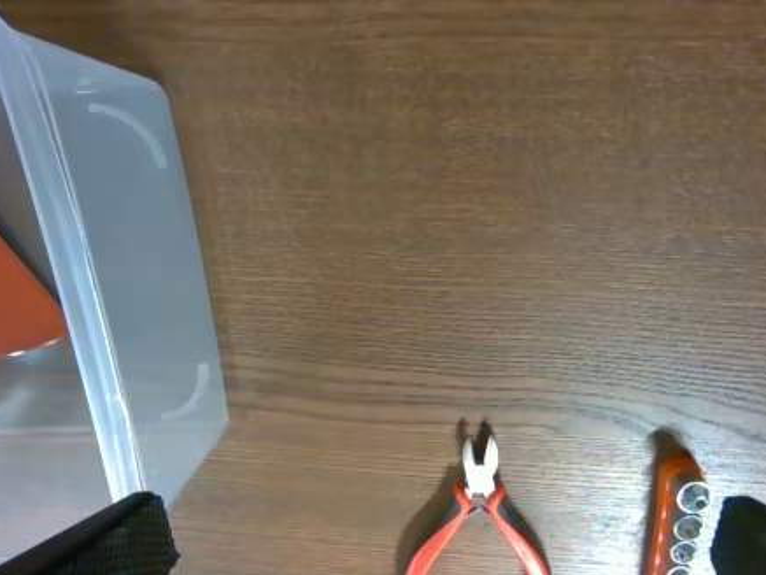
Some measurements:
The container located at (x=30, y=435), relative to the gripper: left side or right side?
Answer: left
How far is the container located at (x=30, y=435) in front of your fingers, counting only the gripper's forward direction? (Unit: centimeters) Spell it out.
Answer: seventeen centimetres
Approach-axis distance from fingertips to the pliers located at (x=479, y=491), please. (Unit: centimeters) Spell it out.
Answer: fourteen centimetres
